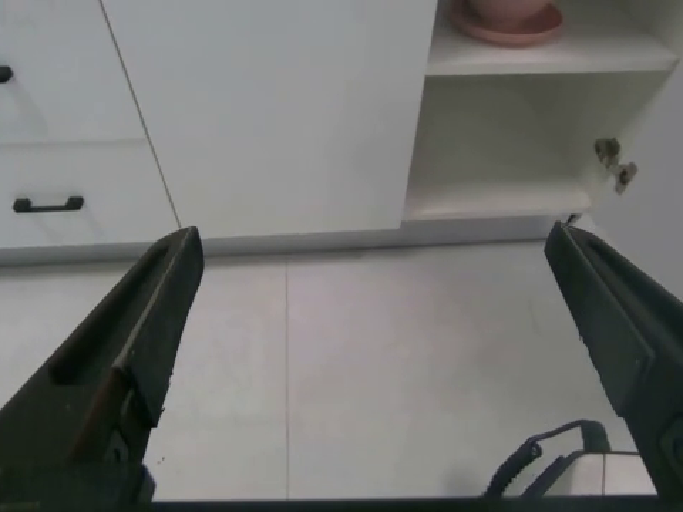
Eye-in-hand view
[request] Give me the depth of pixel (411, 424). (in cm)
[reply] Close to 73.4 cm.
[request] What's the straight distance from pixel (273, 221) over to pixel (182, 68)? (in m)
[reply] Approximately 0.296 m.
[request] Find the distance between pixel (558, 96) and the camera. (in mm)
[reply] I'd say 940 mm.
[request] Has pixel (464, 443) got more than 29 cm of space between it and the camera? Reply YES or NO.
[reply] YES
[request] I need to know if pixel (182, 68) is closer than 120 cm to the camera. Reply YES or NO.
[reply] YES
